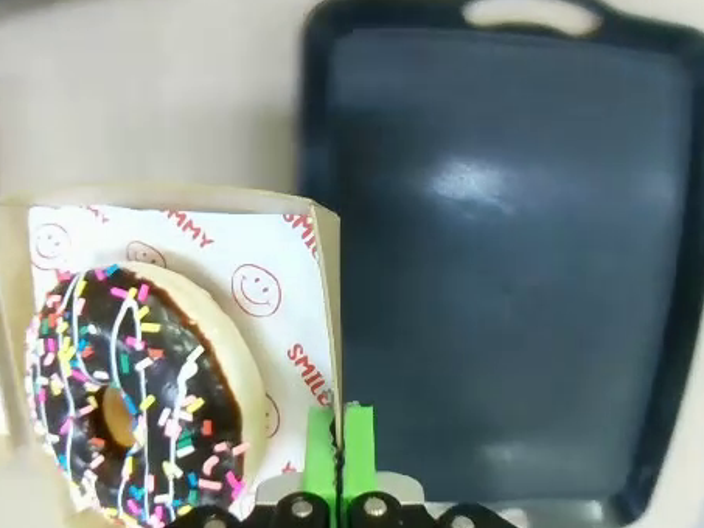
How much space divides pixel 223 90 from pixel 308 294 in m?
0.249

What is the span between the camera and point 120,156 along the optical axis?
37.2 centimetres

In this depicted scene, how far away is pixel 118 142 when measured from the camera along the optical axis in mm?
369

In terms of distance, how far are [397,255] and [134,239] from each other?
0.760 feet

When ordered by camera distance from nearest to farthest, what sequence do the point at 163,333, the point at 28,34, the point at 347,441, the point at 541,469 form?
the point at 347,441 < the point at 163,333 < the point at 28,34 < the point at 541,469

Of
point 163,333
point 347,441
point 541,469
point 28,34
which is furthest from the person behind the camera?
point 541,469

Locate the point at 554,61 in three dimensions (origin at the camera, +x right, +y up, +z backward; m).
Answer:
(0.132, 0.133, -0.336)

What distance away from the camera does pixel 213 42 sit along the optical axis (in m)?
0.349

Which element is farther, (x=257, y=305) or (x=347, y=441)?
(x=257, y=305)

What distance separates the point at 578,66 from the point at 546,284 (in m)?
0.150

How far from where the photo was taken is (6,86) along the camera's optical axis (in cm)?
36.0

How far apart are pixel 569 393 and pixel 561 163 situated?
16.9 cm

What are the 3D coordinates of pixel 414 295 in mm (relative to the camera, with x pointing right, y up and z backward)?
(42, -21, -380)

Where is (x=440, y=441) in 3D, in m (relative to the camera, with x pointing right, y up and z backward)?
(0.068, -0.134, -0.408)

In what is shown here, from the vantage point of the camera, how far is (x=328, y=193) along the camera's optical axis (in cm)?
36.5

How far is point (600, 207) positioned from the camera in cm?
35.8

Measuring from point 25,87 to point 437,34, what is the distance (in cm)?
30.0

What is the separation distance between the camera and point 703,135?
0.334 metres

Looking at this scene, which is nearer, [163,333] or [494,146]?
[163,333]

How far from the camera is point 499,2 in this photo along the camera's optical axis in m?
0.326

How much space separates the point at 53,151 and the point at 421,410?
1.098 ft

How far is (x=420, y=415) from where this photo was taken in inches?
15.85

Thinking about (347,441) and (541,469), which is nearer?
(347,441)
